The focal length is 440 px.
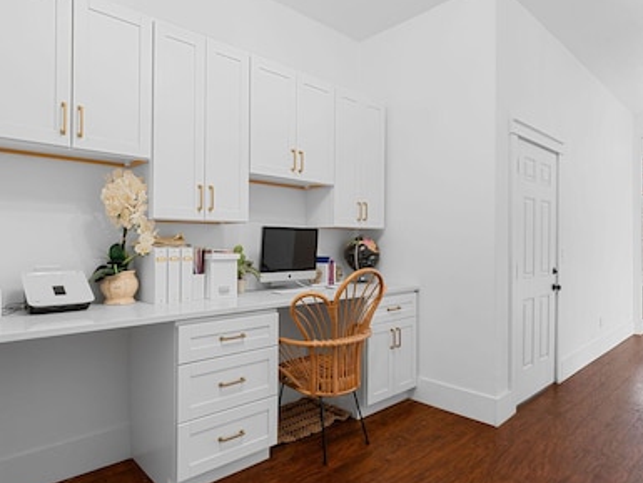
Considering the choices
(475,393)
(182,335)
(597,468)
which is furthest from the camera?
(475,393)

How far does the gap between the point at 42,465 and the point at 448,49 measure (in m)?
3.69

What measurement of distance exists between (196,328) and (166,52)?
1491 mm

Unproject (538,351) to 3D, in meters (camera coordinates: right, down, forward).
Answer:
(1.77, 0.90, 3.70)

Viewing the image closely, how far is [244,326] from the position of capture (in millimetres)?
2360

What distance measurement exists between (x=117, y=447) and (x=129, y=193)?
1443 mm

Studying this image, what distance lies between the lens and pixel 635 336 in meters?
5.94

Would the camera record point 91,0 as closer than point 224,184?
Yes

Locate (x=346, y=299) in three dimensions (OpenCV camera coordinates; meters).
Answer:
(0.15, 0.35, 2.69)

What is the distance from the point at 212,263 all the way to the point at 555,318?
3.08m

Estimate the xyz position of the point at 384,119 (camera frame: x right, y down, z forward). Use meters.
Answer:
(0.53, -1.02, 3.75)

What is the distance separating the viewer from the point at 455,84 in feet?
10.9

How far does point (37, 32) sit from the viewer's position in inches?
77.9

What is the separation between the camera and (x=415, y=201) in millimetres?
3553

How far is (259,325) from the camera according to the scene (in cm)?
244

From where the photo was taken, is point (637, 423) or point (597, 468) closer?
point (597, 468)

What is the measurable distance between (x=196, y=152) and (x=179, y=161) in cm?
12

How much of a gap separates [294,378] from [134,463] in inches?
39.8

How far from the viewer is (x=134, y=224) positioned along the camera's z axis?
2.30 meters

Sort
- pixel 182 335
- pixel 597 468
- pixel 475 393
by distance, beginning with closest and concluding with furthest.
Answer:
1. pixel 182 335
2. pixel 597 468
3. pixel 475 393

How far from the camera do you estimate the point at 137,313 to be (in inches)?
81.5

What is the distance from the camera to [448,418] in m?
3.18

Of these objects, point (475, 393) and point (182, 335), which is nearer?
point (182, 335)
